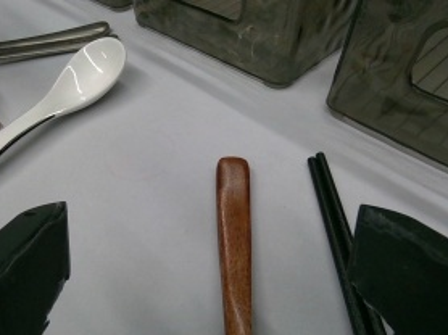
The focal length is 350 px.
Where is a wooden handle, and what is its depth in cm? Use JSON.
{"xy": [232, 168], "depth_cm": 16.7}
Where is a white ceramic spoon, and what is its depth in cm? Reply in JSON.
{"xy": [92, 71], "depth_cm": 21.8}
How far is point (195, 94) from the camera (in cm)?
21.7
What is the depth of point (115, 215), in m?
0.164
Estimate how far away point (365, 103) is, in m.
0.177
